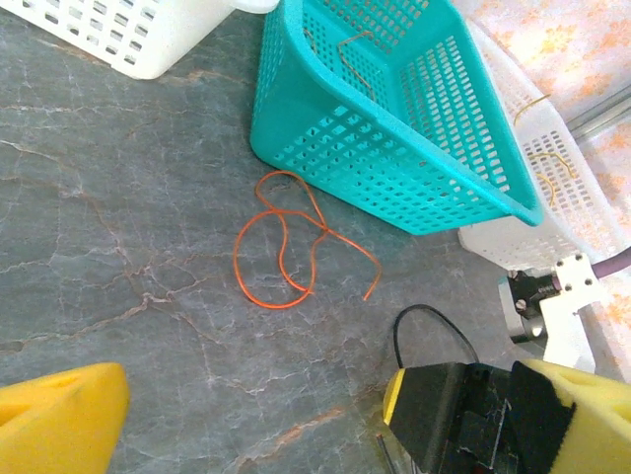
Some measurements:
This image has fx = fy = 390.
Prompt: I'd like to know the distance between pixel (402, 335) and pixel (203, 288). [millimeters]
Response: approx. 167 millimeters

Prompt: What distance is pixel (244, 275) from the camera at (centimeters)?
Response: approx. 24.1 centimeters

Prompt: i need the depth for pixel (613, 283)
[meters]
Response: approx. 0.643 meters

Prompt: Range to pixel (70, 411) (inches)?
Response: approx. 3.0 inches

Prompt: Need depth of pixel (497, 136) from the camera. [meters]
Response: approx. 0.374 meters

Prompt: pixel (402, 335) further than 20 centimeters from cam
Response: yes

